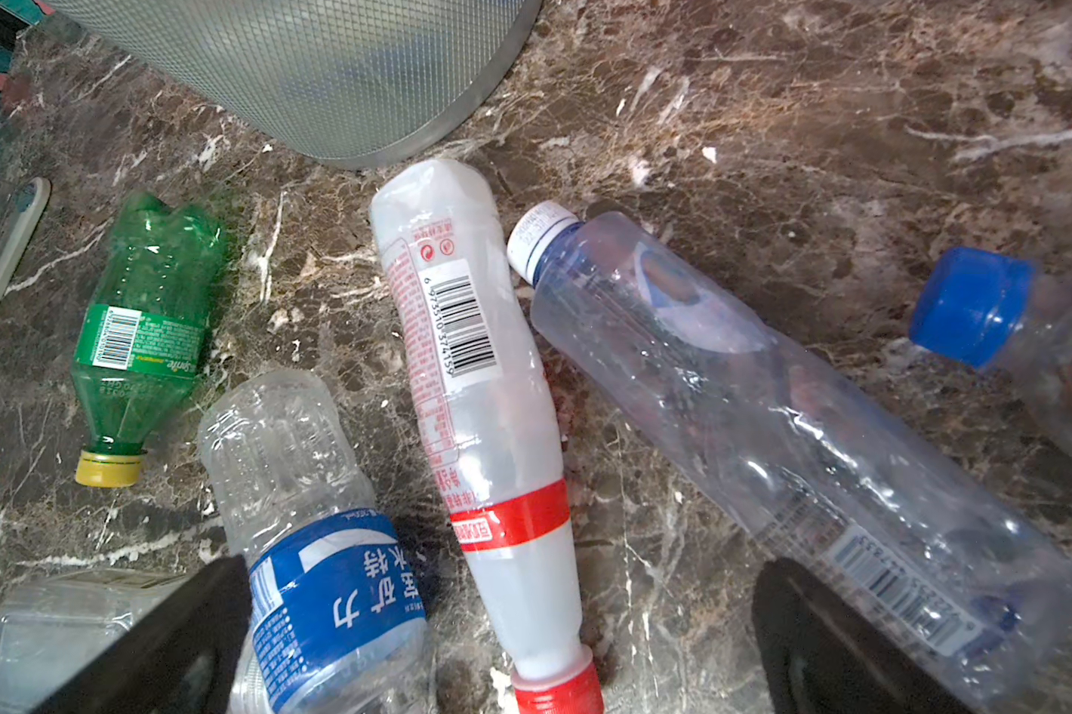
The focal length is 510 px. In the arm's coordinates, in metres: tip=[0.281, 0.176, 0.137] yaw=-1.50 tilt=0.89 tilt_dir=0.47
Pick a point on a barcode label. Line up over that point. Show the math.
Barcode label: at (869, 564)
Spot straight below the gripper: (632, 532)
Gap right in the image ≈ 0.070 m
Gap up in the image ≈ -0.002 m
Image right, in the arm's axes = (cos(yaw), sin(yaw)) = (cos(-1.50), sin(-1.50)) = (0.071, -0.997)
Image up, in the arm's axes = (-sin(yaw), cos(yaw)) = (0.997, 0.071)
Move = gap right * image right + gap up * image up = 0.070 * (0.071, -0.997) + (-0.002) * (0.997, 0.071) = (0.003, -0.070) m
New position = tip + move = (0.281, 0.176) + (0.003, -0.070) = (0.284, 0.106) m
Distance to move = sqrt(0.003^2 + (-0.070)^2) = 0.070 m
Lined up before the move (within 0.02 m)? 0.070 >= 0.02, so no
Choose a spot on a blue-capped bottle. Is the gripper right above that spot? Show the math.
Blue-capped bottle: at (340, 627)
Spot straight below the gripper: (632, 532)
Gap right in the image ≈ -0.094 m
Gap up in the image ≈ -0.027 m
Image right, in the arm's axes = (cos(yaw), sin(yaw)) = (cos(-1.50), sin(-1.50)) = (0.071, -0.997)
Image up, in the arm's axes = (-sin(yaw), cos(yaw)) = (0.997, 0.071)
Move = gap right * image right + gap up * image up = -0.094 * (0.071, -0.997) + (-0.027) * (0.997, 0.071) = (-0.034, 0.092) m
New position = tip + move = (0.281, 0.176) + (-0.034, 0.092) = (0.247, 0.268) m
Distance to move = sqrt((-0.034)^2 + 0.092^2) = 0.098 m
Lined up (within 0.02 m)? 0.098 >= 0.02, so no
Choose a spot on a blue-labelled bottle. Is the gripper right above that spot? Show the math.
Blue-labelled bottle: at (839, 489)
Spot straight below the gripper: (632, 532)
Gap right in the image ≈ 0.066 m
Gap up in the image ≈ 0.015 m
Image right, in the arm's axes = (cos(yaw), sin(yaw)) = (cos(-1.50), sin(-1.50)) = (0.071, -0.997)
Image up, in the arm's axes = (-sin(yaw), cos(yaw)) = (0.997, 0.071)
Move = gap right * image right + gap up * image up = 0.066 * (0.071, -0.997) + 0.015 * (0.997, 0.071) = (0.020, -0.065) m
New position = tip + move = (0.281, 0.176) + (0.020, -0.065) = (0.301, 0.111) m
Distance to move = sqrt(0.020^2 + (-0.065)^2) = 0.068 m
Lined up (within 0.02 m)? 0.068 >= 0.02, so no
